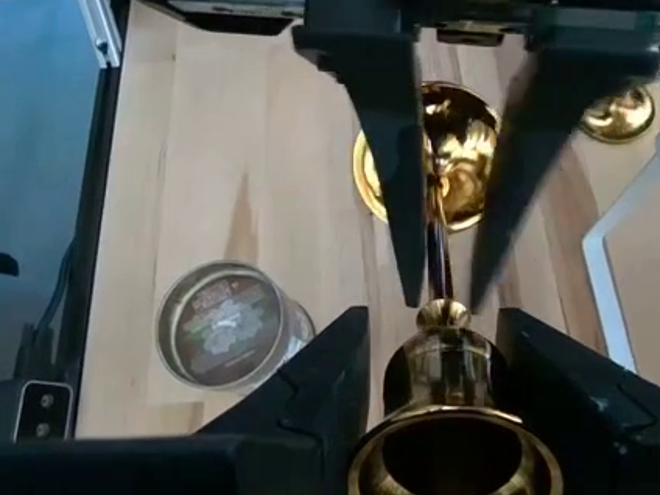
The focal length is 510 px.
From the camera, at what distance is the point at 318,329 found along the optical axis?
1.257ft

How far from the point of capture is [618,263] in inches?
13.95

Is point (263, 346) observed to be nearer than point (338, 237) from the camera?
Yes

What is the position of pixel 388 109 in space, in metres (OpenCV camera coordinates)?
(0.015, -0.035, 0.126)

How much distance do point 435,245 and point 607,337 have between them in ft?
0.89

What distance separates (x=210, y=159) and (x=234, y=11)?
0.31m

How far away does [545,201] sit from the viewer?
38.2 centimetres

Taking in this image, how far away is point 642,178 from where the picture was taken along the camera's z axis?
0.27m

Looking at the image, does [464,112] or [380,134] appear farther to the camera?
[464,112]

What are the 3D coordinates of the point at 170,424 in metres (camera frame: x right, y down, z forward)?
(-0.113, 0.127, 0.380)

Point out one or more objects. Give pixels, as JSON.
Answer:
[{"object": "slim stem", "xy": [435, 277]}]

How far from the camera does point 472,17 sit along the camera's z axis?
0.415 feet

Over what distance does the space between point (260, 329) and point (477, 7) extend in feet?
0.78

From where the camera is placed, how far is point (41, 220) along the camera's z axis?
0.47 metres

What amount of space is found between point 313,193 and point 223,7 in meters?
0.28

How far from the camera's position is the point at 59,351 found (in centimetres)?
40.5

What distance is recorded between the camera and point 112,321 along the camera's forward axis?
416 mm

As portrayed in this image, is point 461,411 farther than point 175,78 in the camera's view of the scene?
No
